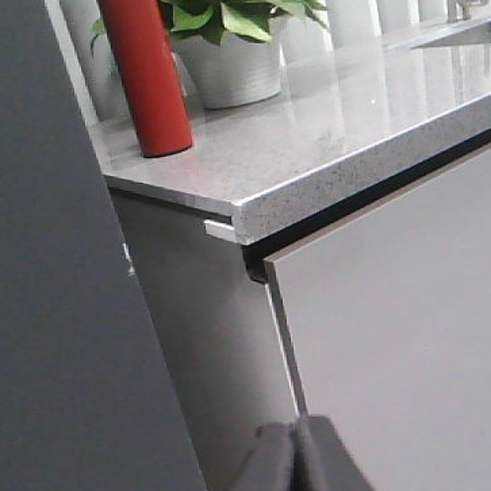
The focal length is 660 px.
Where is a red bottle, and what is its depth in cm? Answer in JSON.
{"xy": [145, 58], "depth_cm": 80.1}
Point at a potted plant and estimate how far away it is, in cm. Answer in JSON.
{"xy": [227, 30], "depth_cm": 100.1}
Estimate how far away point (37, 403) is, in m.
0.466
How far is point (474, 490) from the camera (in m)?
1.020
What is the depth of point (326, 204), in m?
0.674
